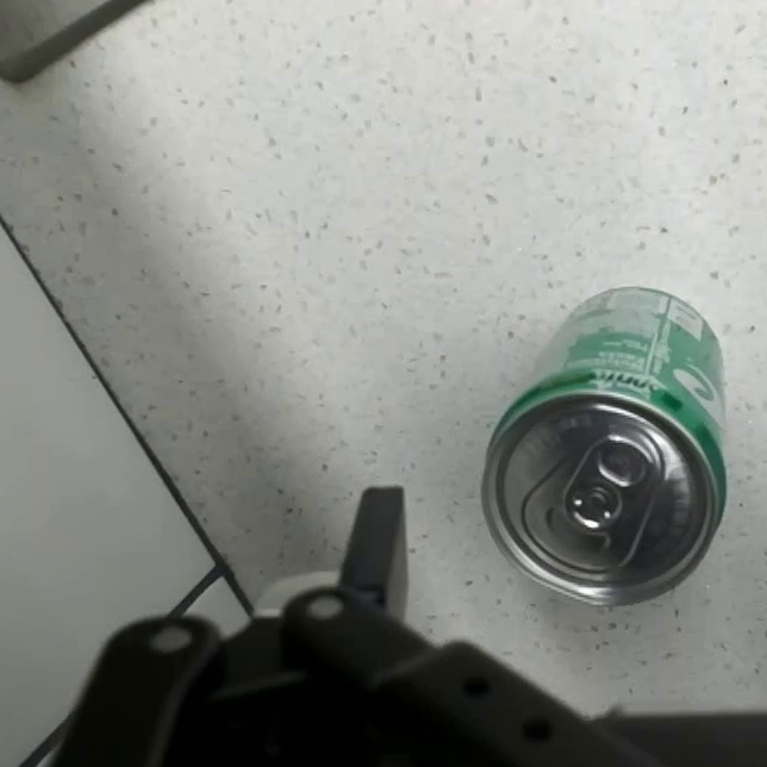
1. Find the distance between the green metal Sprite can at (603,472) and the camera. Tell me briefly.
19.5 cm, roughly.
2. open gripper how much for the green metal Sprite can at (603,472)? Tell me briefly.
Approximately 5.1 cm.
